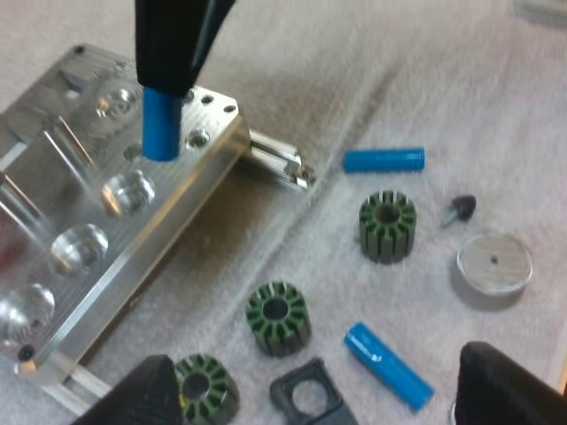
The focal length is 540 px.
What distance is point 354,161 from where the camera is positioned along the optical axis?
0.440m

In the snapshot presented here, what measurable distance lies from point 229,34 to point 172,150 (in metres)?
0.345

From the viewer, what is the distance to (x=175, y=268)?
42.0 cm

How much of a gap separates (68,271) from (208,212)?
4.77 inches

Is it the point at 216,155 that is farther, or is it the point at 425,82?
the point at 425,82

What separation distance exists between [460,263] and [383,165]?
110 millimetres

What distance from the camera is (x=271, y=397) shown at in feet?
1.181

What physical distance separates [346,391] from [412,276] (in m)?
0.096

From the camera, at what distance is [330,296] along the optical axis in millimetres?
395

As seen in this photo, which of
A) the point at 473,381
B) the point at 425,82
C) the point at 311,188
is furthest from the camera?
the point at 425,82

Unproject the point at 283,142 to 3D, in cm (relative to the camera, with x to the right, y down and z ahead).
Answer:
(-1.0, -7.0, 47.4)

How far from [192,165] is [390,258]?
16.0 cm

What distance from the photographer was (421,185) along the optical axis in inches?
17.17

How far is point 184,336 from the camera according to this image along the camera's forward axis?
390 mm

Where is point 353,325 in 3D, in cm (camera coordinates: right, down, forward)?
(4.2, 7.3, 38.1)

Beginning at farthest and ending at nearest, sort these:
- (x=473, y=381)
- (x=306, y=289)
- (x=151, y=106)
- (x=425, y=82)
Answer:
(x=425, y=82) > (x=306, y=289) > (x=151, y=106) > (x=473, y=381)

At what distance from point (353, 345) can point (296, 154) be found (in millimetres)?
162

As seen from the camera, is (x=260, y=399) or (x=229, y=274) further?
(x=229, y=274)

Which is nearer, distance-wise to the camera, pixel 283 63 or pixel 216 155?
pixel 216 155

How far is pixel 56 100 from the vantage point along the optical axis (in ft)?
1.477

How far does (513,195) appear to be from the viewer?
421mm

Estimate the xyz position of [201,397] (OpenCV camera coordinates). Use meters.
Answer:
(-0.057, 0.107, 0.331)

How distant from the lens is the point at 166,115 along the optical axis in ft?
0.774
